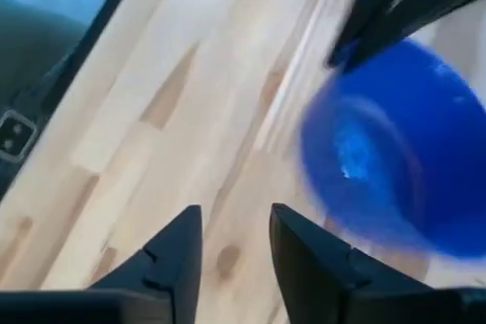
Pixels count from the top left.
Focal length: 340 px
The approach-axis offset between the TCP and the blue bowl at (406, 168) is 0.083 m.
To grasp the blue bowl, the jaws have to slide right.
